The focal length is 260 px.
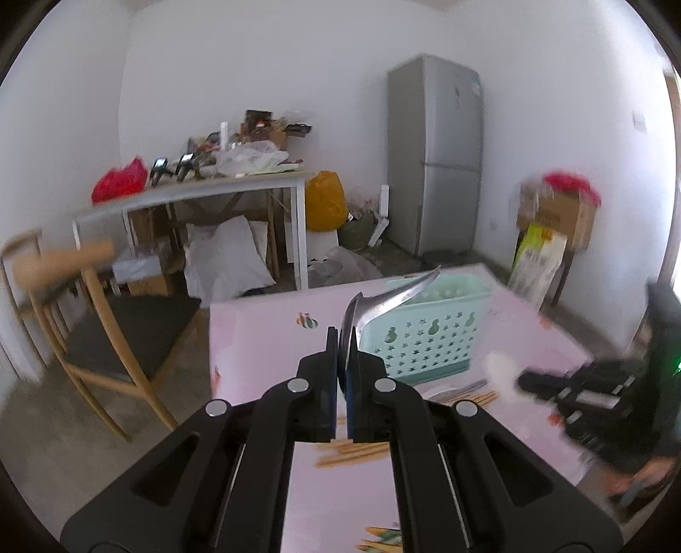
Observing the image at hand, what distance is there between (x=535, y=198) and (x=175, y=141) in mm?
2540

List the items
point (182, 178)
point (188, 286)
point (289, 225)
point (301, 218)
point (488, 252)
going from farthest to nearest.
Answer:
point (488, 252) → point (289, 225) → point (188, 286) → point (182, 178) → point (301, 218)

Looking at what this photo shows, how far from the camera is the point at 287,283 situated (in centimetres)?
160.6

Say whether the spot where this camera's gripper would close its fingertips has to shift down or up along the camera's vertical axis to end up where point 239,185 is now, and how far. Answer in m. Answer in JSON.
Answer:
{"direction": "up", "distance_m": 0.336}

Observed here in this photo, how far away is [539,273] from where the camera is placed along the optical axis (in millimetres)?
1072

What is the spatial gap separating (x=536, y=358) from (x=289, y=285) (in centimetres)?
139.8

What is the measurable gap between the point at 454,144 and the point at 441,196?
1.382ft

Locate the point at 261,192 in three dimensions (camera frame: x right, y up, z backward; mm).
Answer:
(-579, 564, -1766)

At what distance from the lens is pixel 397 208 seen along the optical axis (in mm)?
2121

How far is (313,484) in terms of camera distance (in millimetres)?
202

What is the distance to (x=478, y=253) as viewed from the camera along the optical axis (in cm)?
208.4

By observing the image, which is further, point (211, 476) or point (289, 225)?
point (289, 225)

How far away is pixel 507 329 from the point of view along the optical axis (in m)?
0.433

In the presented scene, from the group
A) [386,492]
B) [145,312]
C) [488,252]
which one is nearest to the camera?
[386,492]

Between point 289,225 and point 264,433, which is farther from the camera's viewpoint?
point 289,225

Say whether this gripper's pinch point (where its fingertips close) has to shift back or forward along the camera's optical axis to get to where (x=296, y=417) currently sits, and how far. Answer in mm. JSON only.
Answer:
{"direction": "back", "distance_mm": 64}

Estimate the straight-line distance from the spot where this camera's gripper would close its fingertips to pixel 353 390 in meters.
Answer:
0.053

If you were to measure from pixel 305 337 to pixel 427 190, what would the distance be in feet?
5.359

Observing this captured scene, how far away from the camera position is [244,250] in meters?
1.443

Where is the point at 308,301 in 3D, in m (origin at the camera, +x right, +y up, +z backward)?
(-0.069, -0.064, -0.542)

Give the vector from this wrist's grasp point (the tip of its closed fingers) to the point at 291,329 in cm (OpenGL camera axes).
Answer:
(-9.0, -6.9, -32.6)

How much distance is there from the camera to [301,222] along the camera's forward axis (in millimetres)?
968

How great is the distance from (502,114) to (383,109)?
1.030 meters

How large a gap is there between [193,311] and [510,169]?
6.997ft

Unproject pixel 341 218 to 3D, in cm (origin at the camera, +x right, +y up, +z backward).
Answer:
(-0.1, 36.0, -178.8)

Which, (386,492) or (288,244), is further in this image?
(288,244)

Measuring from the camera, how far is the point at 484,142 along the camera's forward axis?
5.789ft
